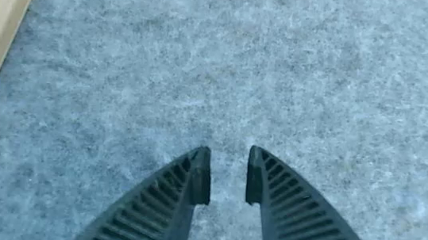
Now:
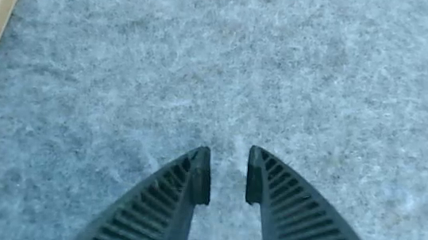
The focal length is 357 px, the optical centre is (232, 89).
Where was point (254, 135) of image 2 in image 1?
[266, 137]
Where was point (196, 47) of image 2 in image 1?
[210, 47]
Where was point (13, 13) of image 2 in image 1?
[29, 9]
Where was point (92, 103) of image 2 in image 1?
[105, 100]
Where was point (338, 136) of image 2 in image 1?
[350, 141]
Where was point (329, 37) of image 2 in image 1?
[344, 41]
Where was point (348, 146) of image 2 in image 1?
[360, 151]
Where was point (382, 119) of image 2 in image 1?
[394, 125]
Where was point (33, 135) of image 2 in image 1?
[46, 131]
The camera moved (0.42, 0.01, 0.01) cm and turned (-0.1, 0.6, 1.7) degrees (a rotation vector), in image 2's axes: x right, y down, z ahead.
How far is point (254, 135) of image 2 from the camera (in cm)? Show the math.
Match in image 1: (266, 137)
Lens distortion: small
With the camera's turn undone = (266, 137) rotated by (0.1, -0.6, -1.7) degrees = (264, 135)
Disparity in x = 264 - 254 = 10 px
Pixels from centre = 264 - 232 = 32 px
Depth = (focal length · move right - pixels from centre · move ahead) / disparity = (357 · 0.42 - 32 · 0.01) / 10 = (149.94 - 0.32) / 10 = 149.62 / 10 = 15.0 cm
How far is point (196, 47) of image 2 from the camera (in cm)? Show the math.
Match in image 1: (210, 47)
Lens distortion: small
With the camera's turn undone = (210, 47) rotated by (0.1, -0.6, -1.7) degrees = (205, 47)
Disparity in x = 205 - 196 = 9 px, too small to triangulate
Estimated depth ≈ 17.1 cm
